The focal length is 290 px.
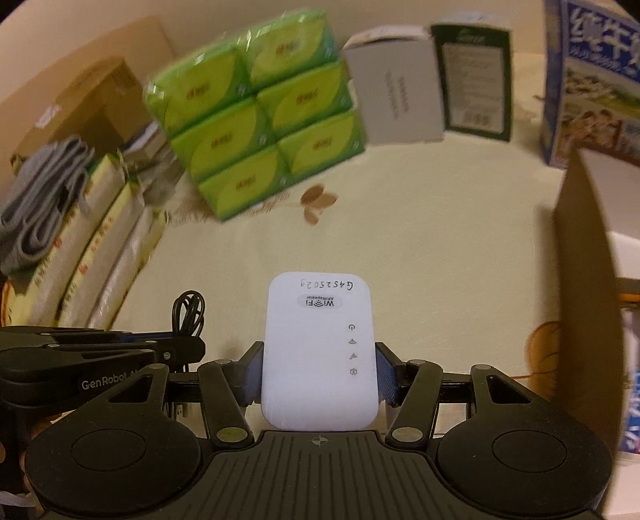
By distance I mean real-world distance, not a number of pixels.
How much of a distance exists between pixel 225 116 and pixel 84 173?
25.4cm

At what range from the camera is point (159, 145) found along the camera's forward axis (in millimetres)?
551

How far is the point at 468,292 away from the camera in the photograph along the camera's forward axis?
27.6 cm

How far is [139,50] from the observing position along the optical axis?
0.781 m

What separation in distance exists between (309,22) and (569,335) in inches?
18.33

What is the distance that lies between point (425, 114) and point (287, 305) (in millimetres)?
421

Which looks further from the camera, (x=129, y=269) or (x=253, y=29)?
(x=129, y=269)

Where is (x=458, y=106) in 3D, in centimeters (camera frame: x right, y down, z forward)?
(23.3, -28.6, 40.0)

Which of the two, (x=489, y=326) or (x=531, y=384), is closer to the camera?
(x=531, y=384)

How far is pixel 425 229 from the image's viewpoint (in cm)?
33.8

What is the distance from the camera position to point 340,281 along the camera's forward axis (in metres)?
0.151

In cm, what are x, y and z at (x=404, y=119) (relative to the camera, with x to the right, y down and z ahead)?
(13.8, -25.5, 42.0)

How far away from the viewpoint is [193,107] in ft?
1.058

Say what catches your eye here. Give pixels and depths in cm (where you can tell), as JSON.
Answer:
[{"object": "white WiFi repeater", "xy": [318, 352], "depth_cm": 13.0}, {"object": "cable", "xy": [188, 312]}, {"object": "green tissue pack", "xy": [256, 116], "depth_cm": 36.3}, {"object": "brown cardboard box", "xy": [587, 280]}]

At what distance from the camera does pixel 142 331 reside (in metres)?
0.375

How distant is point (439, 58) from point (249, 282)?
445 millimetres

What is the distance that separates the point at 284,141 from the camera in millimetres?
405

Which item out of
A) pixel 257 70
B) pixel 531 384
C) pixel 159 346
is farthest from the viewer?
pixel 257 70
